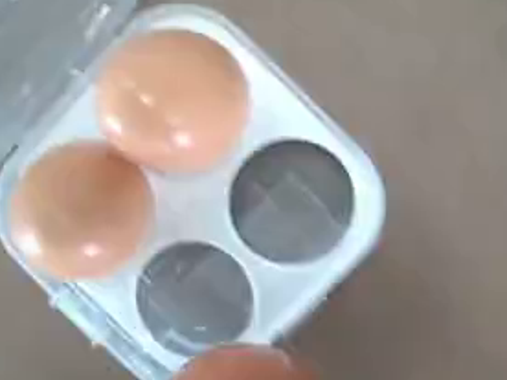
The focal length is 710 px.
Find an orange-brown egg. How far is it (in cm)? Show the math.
Pixel: (81, 204)
Edges: (24, 173), (133, 250)
Size in the image = √((133 - 24)² + (250 - 173)²) = 133 px
Physical size ≈ 4.0 cm
Depth = focal length × physical size / size in the image = 710 × 4.0 / 133 = 21.4 cm
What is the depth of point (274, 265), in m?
0.229
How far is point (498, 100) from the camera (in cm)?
24.8
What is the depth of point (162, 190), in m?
0.229
